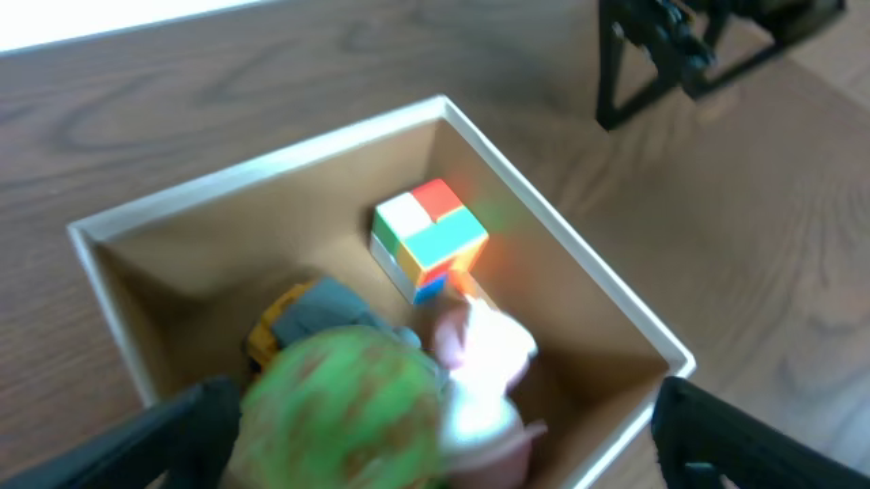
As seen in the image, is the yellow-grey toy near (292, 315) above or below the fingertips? In the image, the yellow-grey toy near (292, 315) is above the fingertips.
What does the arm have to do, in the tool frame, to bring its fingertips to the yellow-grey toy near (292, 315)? It's 6.7 cm to the left, 4.6 cm down and 9.7 cm forward in the gripper's frame.
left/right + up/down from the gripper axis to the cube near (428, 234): The sideways and vertical offset from the gripper's axis to the cube near (428, 234) is 0.5 cm to the left and 3.6 cm down.
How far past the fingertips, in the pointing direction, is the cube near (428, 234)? 16.5 cm along the approach axis.
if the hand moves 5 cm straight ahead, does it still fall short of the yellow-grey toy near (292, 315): yep
